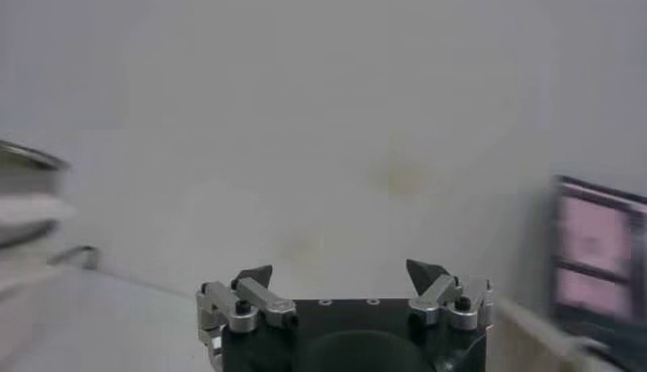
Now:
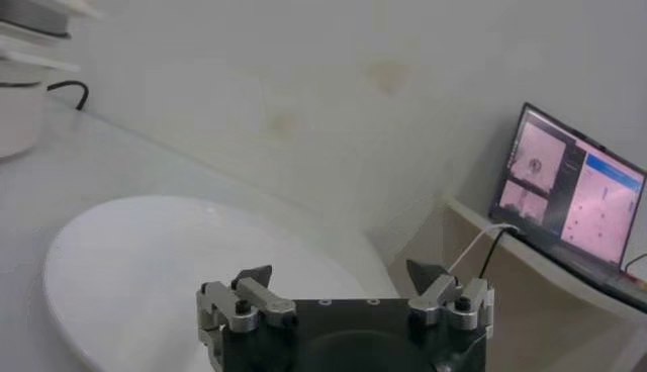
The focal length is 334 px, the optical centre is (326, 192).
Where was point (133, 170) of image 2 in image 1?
[136, 337]
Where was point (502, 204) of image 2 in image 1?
[565, 300]
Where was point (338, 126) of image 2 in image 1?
[354, 237]
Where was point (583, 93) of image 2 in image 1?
[624, 151]
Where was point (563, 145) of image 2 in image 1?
[622, 214]
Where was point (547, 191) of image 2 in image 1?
[619, 273]
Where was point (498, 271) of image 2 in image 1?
out of view
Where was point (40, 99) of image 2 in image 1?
[28, 295]
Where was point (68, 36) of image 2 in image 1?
[53, 228]
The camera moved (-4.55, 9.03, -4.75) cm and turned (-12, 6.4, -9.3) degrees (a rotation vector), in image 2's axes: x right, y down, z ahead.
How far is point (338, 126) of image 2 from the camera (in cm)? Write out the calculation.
Same point in image 1: (354, 237)
Lens distortion: small
Corrected for the turn = (354, 237) rotated by (12, -6.4, 9.3) degrees = (315, 168)
Parallax in y = 168 - 126 = 42 px
Pixels from centre = 168 - 192 = -24 px
Depth = (focal length × move down - pixels from centre × move ahead) / parallax = (334 × 9.03 - (-24) × (-4.75)) / 42 = (3016.02 - 114) / 42 = 2902.02 / 42 = 69.1 cm
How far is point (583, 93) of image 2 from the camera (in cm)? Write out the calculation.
Same point in image 1: (624, 151)
Lens distortion: small
Corrected for the turn = (624, 151) rotated by (12, -6.4, 9.3) degrees = (579, 129)
Parallax in y = 129 - 93 = 36 px
Pixels from centre = 129 - 192 = -63 px
Depth = (focal length × move down - pixels from centre × move ahead) / parallax = (334 × 9.03 - (-63) × (-4.75)) / 36 = (3016.02 - 299.25) / 36 = 2716.77 / 36 = 75.5 cm
